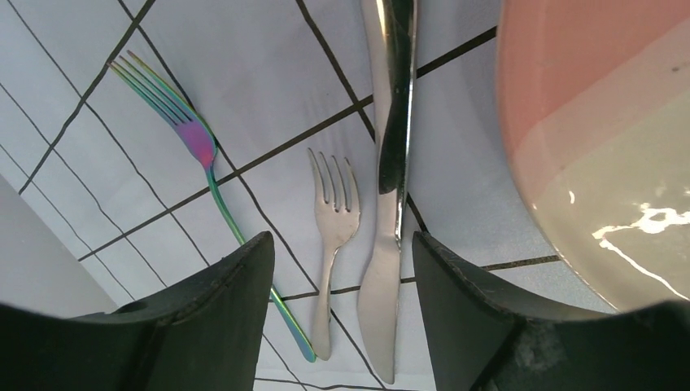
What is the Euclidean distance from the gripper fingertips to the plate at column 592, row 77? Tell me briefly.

Roughly 101 mm.

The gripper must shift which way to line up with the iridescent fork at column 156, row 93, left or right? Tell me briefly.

I'd say left.

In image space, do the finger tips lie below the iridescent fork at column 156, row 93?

Yes.

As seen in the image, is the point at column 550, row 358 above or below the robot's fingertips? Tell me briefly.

The point at column 550, row 358 appears below the robot's fingertips in the image.

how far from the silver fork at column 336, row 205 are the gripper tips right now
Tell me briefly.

It's 20 mm.

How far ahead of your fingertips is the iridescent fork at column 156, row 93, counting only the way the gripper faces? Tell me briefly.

The iridescent fork at column 156, row 93: 63 mm.

